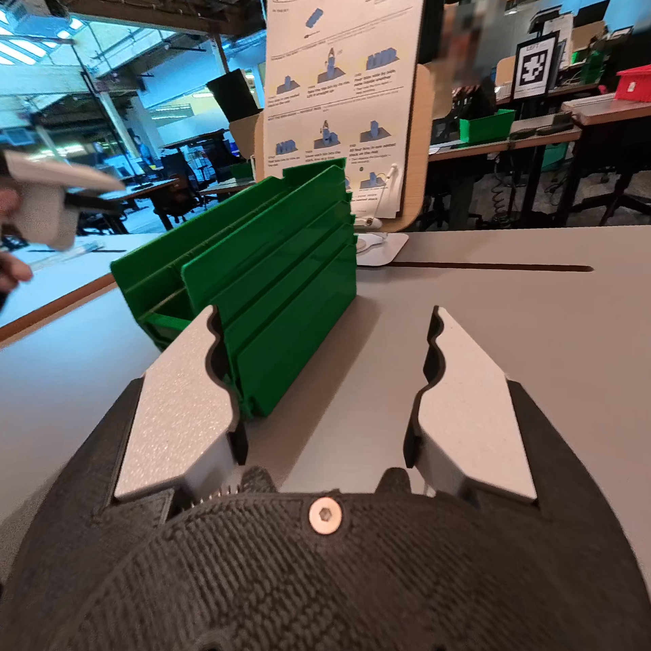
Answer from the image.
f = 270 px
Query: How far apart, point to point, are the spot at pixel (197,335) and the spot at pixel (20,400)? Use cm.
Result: 53.9 cm
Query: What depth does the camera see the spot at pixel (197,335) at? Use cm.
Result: 10.3 cm
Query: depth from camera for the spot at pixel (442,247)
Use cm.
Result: 56.1 cm
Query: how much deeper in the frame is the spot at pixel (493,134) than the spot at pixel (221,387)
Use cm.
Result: 129.2 cm
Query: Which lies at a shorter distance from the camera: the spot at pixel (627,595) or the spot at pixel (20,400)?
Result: the spot at pixel (627,595)
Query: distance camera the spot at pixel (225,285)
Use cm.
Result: 22.0 cm
